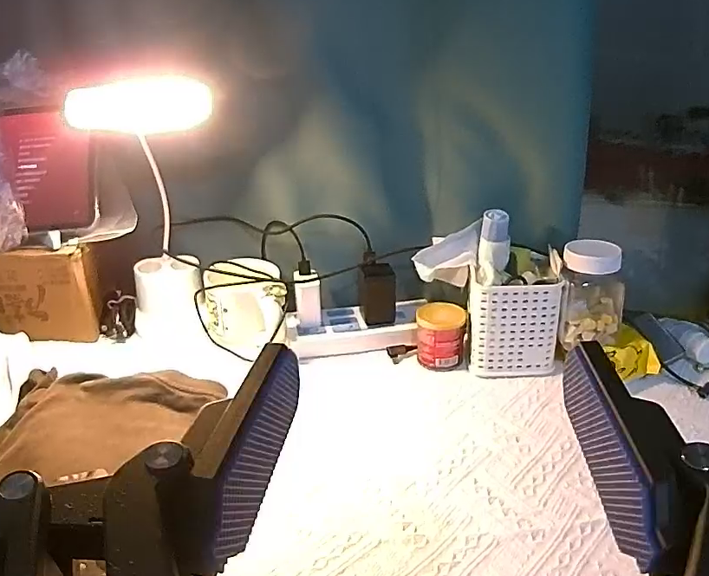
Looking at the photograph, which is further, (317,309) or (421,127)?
(317,309)

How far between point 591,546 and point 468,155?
0.42m

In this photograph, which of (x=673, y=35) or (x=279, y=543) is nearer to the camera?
(x=279, y=543)

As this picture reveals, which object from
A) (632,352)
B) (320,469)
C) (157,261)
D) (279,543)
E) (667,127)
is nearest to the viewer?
(279,543)

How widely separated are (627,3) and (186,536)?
0.69 metres

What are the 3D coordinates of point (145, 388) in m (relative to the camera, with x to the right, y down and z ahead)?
(-0.214, 0.107, 0.512)

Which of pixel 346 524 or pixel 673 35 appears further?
pixel 673 35

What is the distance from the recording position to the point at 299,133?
1.940ft

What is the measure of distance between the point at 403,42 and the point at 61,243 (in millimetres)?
462

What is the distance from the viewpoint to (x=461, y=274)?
605 millimetres

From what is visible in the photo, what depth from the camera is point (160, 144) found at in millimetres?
613

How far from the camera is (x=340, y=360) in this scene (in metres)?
0.63

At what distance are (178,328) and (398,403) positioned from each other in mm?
302

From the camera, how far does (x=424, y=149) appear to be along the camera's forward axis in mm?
578

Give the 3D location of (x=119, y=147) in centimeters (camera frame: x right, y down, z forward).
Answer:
(-30.6, -16.7, 62.1)

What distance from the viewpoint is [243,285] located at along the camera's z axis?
0.64m

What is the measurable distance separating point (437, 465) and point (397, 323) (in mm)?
224

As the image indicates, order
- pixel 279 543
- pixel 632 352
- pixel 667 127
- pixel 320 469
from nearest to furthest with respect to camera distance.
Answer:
pixel 279 543 < pixel 320 469 < pixel 632 352 < pixel 667 127

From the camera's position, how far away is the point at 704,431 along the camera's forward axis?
1.460ft

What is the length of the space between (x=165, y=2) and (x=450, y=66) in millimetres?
346

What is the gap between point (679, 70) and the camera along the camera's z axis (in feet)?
1.81

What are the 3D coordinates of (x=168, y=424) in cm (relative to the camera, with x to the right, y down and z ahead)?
(-18.1, 13.5, 48.4)

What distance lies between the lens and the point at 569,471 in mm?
437
